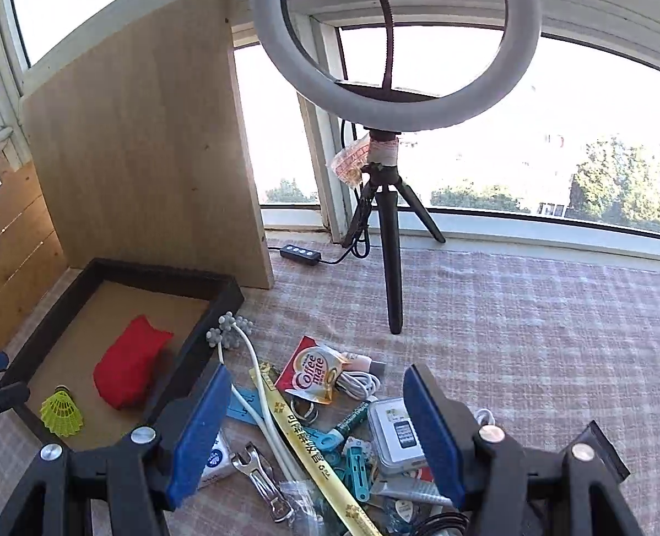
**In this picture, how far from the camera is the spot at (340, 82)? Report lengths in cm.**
The depth is 29.0 cm.

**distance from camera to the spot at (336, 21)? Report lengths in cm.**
I'd estimate 32.5 cm.

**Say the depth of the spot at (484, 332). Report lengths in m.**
Roughly 0.366 m from the viewpoint.

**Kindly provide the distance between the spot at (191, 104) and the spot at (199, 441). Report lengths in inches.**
Somewhere around 15.7 in.

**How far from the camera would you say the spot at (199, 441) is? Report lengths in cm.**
Maybe 8.1 cm.

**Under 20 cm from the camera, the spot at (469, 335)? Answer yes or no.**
No.

